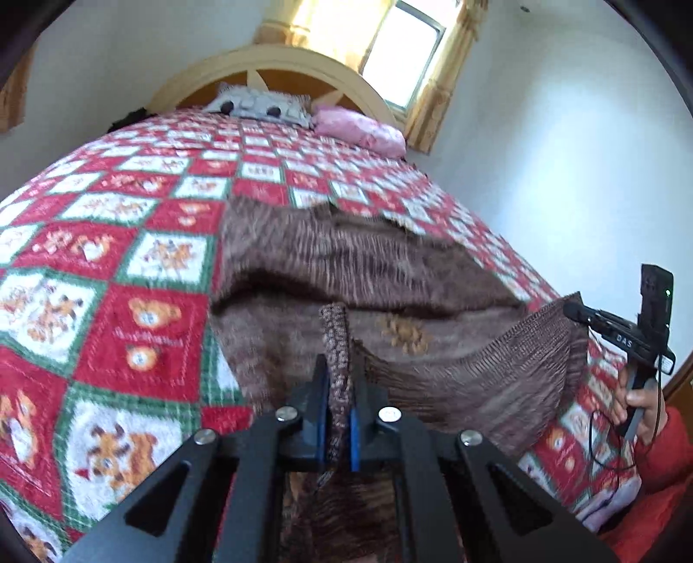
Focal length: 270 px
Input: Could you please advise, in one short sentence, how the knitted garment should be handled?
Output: Hold the knit gently and move it slowly so that it doesn't snag or stretch.
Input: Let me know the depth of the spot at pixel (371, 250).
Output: 32.1 centimetres.
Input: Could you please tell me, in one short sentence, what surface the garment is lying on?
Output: It is lying on a bed with a red, white and green patterned cover.
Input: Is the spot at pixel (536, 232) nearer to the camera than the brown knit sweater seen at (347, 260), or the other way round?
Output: The brown knit sweater seen at (347, 260).
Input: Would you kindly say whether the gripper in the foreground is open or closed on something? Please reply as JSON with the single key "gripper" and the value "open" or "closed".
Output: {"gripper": "closed"}
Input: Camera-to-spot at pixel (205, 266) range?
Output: 21.8 centimetres.
